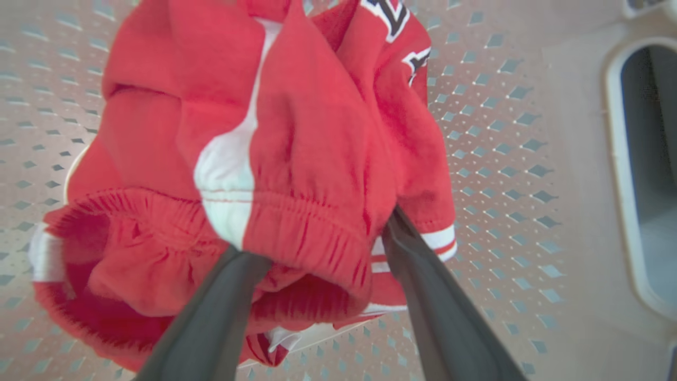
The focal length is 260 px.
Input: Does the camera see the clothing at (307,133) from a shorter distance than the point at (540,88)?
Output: Yep.
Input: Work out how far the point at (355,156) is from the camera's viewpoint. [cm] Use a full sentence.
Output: The range from the camera to the point at (355,156) is 7.9 centimetres.
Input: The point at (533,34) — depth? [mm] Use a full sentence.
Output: The point at (533,34) lies at roughly 97 millimetres from the camera.
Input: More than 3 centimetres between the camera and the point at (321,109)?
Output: Yep.
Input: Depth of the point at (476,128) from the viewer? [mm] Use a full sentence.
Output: The camera is separated from the point at (476,128) by 141 millimetres.
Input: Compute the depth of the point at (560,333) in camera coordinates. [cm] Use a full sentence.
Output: Relative to the camera, the point at (560,333) sits at a depth of 11.7 centimetres.
